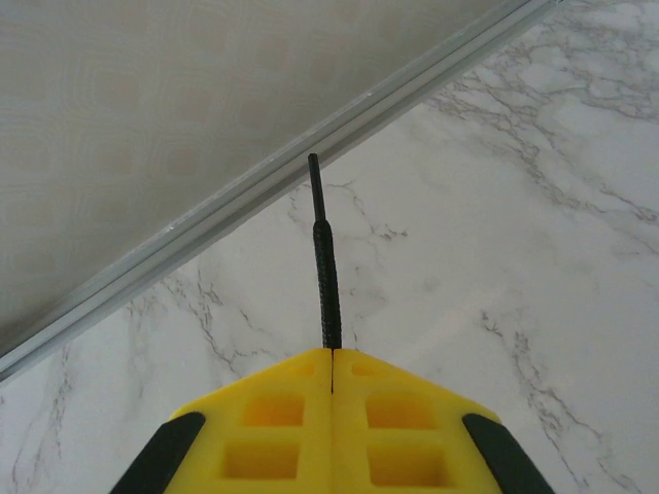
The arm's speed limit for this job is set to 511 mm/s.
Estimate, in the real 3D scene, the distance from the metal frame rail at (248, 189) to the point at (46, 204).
~13.4 centimeters
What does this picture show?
A yellow gripper holds a thin black rod-like object in front of a white marble-patterned surface, with a grey metal strip running diagonally beside a beige patterned area.
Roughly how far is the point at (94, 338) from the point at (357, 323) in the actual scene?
~17.8 centimeters
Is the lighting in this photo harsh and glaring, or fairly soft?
The lighting is fairly soft, without harsh glare.
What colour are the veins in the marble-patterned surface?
The veins are grey.
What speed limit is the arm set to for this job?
The arm's speed limit is set to 511 mm/s.
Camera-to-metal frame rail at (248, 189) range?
~30.0 centimeters
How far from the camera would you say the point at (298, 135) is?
~32.8 centimeters
